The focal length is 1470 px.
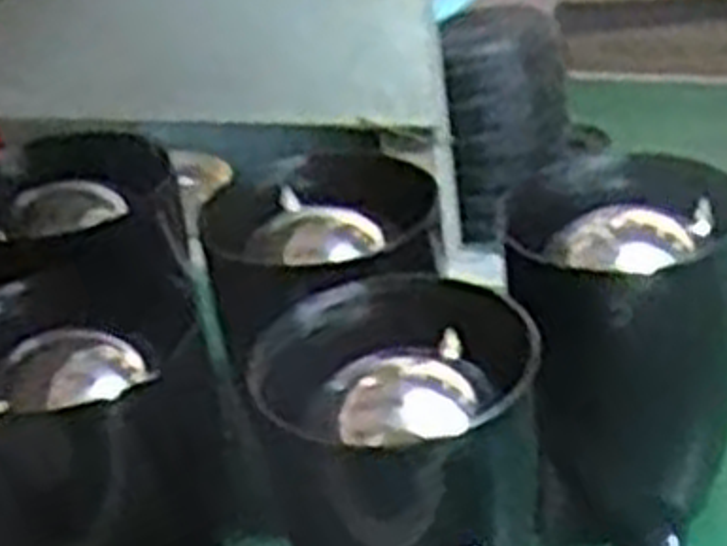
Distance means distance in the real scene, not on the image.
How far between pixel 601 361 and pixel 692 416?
0.07 metres

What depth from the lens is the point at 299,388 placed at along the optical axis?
0.68 m

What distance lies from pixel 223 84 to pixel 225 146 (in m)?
0.05

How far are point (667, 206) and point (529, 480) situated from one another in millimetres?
173

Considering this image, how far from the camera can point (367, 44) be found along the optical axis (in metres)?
0.99

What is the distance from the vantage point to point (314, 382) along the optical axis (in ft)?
2.24

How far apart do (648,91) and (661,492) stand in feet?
1.83

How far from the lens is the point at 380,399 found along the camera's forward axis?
0.67 meters

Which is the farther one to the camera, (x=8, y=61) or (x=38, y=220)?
(x=8, y=61)

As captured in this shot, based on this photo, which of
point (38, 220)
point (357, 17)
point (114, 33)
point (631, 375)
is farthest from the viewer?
point (114, 33)

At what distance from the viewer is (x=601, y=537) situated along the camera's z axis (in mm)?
793

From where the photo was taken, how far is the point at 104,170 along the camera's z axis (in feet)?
2.95

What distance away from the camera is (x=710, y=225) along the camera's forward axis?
771 millimetres

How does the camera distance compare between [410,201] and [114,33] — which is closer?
[410,201]

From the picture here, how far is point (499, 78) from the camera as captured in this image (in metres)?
1.07

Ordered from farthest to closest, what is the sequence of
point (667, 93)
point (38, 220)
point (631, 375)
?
point (667, 93) → point (38, 220) → point (631, 375)

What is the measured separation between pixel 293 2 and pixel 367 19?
68mm

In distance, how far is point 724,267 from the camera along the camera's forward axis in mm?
726

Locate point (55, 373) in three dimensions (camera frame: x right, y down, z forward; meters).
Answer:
(-0.146, 0.048, 0.717)

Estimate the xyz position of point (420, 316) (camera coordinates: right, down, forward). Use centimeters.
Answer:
(2.7, 2.1, 70.2)

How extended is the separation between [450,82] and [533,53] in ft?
0.21

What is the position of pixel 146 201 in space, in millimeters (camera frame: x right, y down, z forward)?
(-118, -39, 823)
